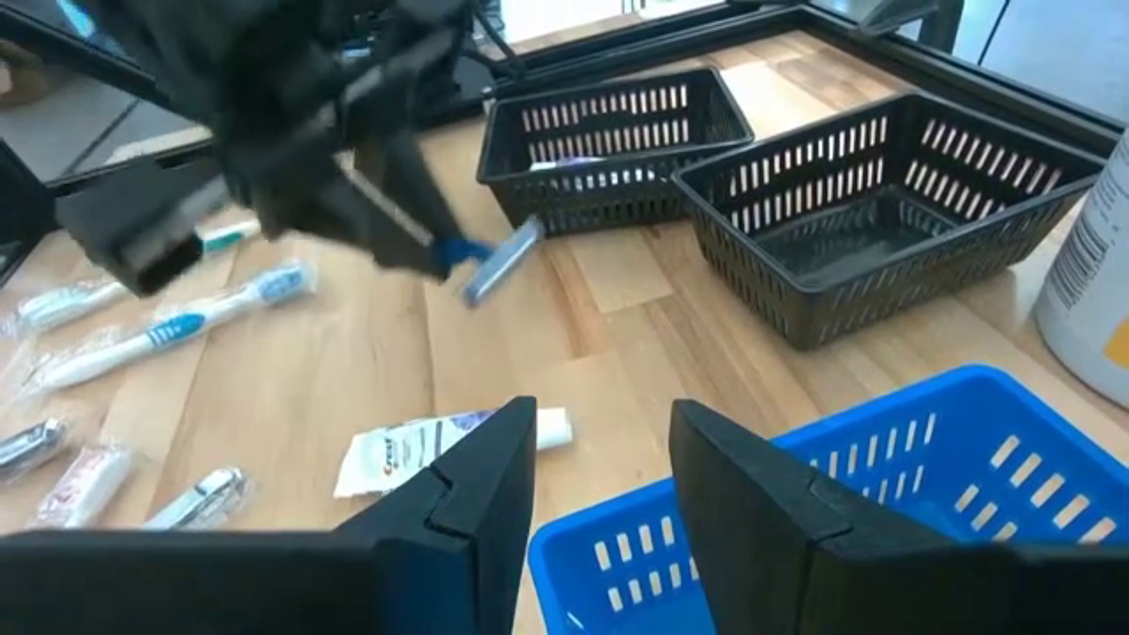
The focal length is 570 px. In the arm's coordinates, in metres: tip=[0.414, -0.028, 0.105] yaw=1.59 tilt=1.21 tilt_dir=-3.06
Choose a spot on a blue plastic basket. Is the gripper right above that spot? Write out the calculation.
Blue plastic basket: pixel (958, 450)
Spot straight below the gripper: below the image
Offset right in the image ≈ 0.104 m
Offset up in the image ≈ 0.039 m
Image right, in the arm's axes = (cos(yaw), sin(yaw)) = (cos(1.59), sin(1.59)) = (-0.019, 1.000)
Image up, in the arm's axes = (-sin(yaw), cos(yaw)) = (-1.000, -0.019)
Move = offset right · image right + offset up · image up = 0.104 · (-0.019, 1.000) + 0.039 · (-1.000, -0.019) = (-0.041, 0.103) m
New position = tip + move = (0.414, -0.028) + (-0.041, 0.103) = (0.373, 0.075) m
Length of the move = √((-0.041)² + 0.103²) = 0.111 m
Lined up (within 0.02 m)? 0.111 ≥ 0.02, so no
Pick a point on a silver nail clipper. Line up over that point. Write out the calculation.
Silver nail clipper: pixel (205, 503)
Spot straight below the gripper: below the image
Offset right in the image ≈ -0.190 m
Offset up in the image ≈ 0.065 m
Image right, in the arm's axes = (cos(yaw), sin(yaw)) = (cos(1.59), sin(1.59)) = (-0.019, 1.000)
Image up, in the arm's axes = (-sin(yaw), cos(yaw)) = (-1.000, -0.019)
Move = offset right · image right + offset up · image up = -0.190 · (-0.019, 1.000) + 0.065 · (-1.000, -0.019) = (-0.061, -0.191) m
New position = tip + move = (0.414, -0.028) + (-0.061, -0.191) = (0.353, -0.219) m
Length of the move = √((-0.061)² + (-0.191)²) = 0.201 m
Already lined up (within 0.02 m)? 0.201 ≥ 0.02, so no
